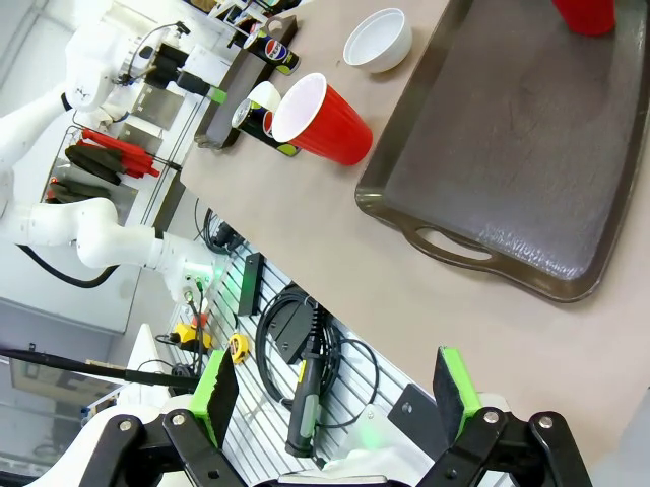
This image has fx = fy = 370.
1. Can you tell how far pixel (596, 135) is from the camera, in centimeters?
25.2 centimeters.
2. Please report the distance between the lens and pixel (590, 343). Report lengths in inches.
8.8 inches.
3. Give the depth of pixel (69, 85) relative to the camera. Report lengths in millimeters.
514 millimeters.
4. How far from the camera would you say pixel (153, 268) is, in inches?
36.5 inches.
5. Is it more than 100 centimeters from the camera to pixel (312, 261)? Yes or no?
No.
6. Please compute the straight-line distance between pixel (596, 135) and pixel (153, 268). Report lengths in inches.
38.9 inches.
